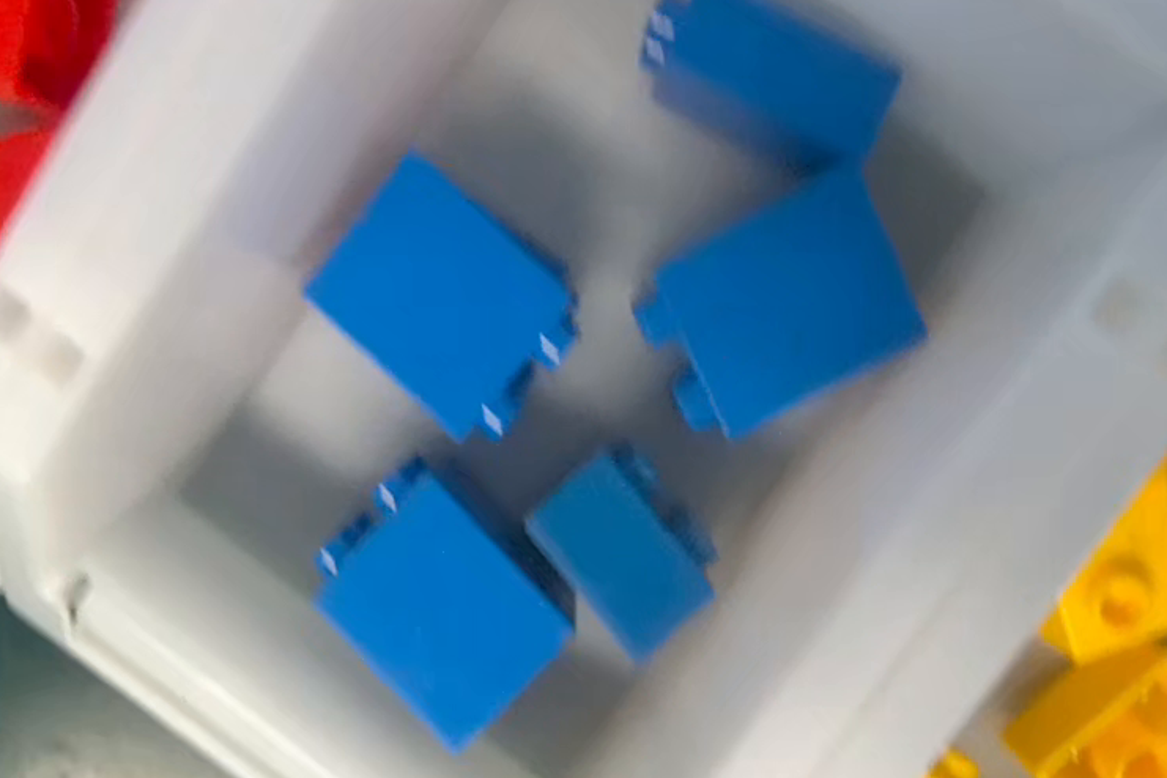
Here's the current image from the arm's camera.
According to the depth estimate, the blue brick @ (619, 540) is 190 mm from the camera.
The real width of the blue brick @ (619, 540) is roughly 32 mm.
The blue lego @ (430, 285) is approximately 40 mm in width.
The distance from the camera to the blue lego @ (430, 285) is 192 mm.
